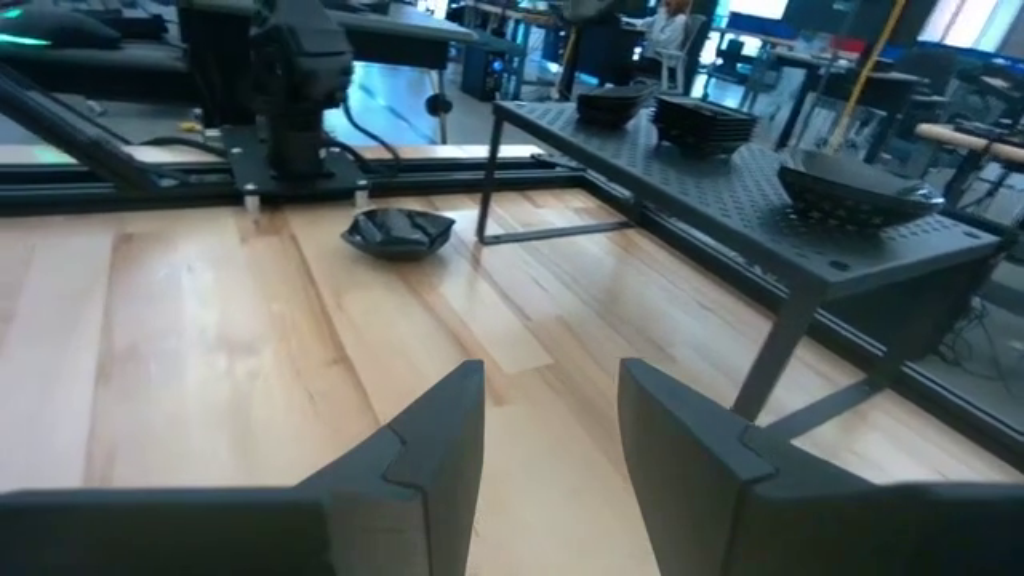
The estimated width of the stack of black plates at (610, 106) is 3.4 cm.
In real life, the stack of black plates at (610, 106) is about 5.7 cm long.
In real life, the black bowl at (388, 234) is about 9.5 cm long.
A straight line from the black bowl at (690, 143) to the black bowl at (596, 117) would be 8.1 cm long.
